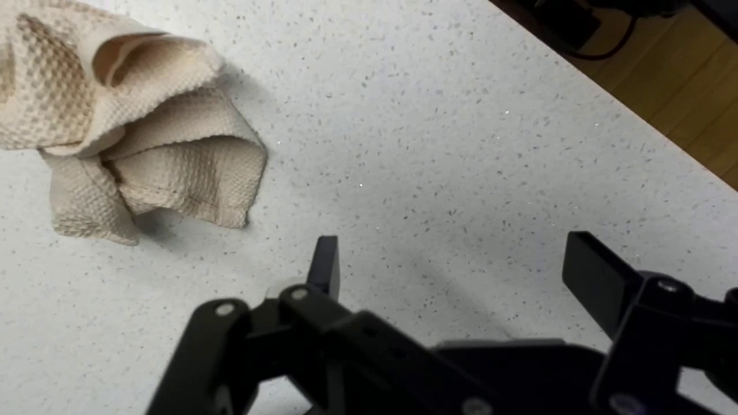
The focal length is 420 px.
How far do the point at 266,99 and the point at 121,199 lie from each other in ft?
0.35

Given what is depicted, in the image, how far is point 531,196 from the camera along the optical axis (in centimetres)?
27.6

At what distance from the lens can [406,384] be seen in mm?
76

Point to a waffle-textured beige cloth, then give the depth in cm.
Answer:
[145, 115], 22.3 cm

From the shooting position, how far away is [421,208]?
28.7cm

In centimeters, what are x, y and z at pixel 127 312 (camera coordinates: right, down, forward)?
(-19.7, 8.4, 34.3)

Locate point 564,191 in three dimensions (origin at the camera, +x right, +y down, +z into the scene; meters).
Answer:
(0.124, -0.011, 0.273)

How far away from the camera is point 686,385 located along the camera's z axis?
0.994ft

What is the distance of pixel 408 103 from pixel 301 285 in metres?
0.18

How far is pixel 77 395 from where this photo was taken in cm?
37.8

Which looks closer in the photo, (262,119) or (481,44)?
(481,44)

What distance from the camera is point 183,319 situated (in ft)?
1.11

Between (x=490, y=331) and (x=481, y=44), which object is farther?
(x=490, y=331)

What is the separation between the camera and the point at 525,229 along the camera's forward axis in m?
0.28

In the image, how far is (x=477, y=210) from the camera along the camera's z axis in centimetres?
28.3

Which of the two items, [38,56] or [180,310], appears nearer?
[38,56]

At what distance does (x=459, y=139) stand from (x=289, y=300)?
18.9cm

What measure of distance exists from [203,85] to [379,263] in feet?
0.53
